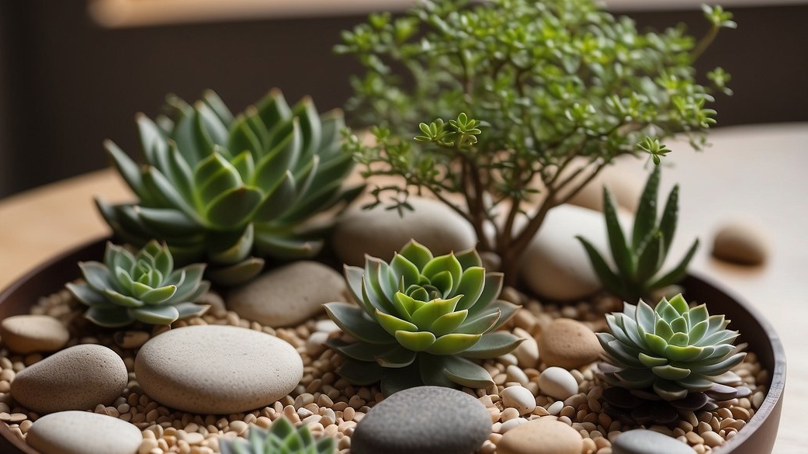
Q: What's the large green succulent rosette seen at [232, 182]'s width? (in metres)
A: 0.149 metres.
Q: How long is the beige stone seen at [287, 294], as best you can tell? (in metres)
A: 0.066 metres.
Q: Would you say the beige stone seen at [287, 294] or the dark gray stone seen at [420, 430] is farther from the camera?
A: The beige stone.
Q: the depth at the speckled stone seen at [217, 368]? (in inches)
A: 28.3 inches.
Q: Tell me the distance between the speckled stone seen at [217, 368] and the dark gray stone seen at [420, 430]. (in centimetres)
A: 11.6 centimetres.
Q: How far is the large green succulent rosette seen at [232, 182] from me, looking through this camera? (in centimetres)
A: 78.7 centimetres.
